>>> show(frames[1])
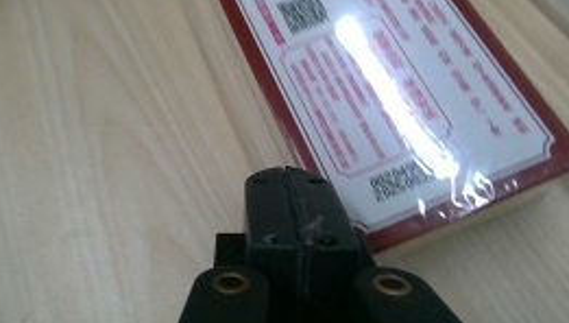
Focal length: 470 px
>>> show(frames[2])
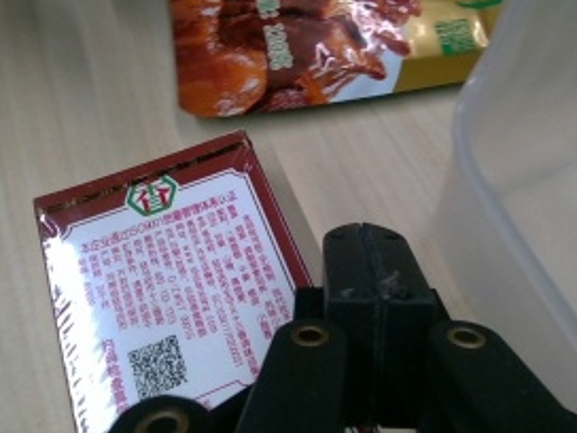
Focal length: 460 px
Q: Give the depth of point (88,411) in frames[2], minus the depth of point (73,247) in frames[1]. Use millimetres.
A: -36 millimetres
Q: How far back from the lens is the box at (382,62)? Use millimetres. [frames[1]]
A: 123 millimetres
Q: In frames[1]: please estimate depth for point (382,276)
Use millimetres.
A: 74 millimetres
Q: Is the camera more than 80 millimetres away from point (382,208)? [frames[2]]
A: Yes
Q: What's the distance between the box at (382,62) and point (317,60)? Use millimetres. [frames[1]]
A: 16 millimetres
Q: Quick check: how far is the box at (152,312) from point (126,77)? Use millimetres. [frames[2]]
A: 99 millimetres
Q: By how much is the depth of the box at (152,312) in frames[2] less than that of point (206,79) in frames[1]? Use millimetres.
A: 45 millimetres
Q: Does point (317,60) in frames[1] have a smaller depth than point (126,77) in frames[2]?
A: Yes
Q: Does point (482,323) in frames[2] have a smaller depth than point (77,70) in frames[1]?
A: Yes
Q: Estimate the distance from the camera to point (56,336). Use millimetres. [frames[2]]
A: 131 millimetres
